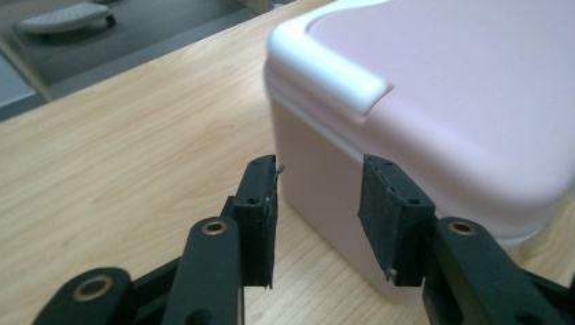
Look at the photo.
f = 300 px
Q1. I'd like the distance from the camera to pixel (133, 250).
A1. 249 mm

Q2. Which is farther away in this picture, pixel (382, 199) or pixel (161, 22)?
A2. pixel (161, 22)

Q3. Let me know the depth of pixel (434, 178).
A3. 129 mm

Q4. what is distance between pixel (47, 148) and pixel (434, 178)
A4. 379 mm

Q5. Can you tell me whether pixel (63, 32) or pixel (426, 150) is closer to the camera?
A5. pixel (426, 150)

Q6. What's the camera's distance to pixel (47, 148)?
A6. 323 mm

